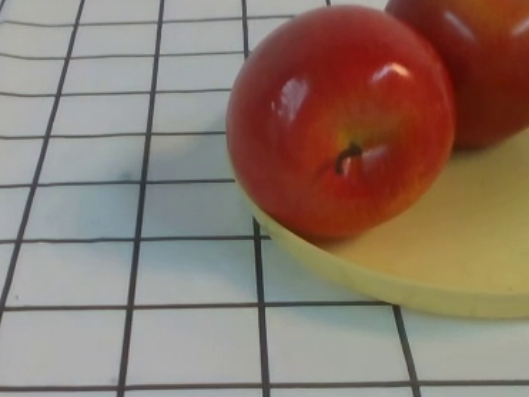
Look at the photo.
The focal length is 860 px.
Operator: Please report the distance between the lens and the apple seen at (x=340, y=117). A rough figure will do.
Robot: about 29 cm
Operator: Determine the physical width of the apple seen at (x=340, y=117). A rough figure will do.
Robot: about 8 cm
